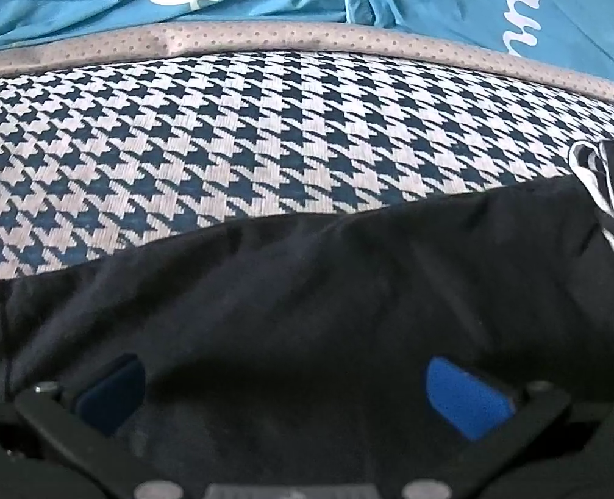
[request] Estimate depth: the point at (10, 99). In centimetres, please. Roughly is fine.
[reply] Roughly 26 cm.
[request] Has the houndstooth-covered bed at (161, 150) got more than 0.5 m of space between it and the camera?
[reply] nope
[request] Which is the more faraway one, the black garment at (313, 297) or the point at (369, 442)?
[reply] The black garment at (313, 297) is farther.
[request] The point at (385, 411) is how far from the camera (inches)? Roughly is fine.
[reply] 6 in.
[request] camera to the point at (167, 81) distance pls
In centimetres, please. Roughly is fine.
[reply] Around 27 cm.
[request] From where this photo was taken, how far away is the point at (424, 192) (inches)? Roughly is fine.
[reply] Approximately 9 in.
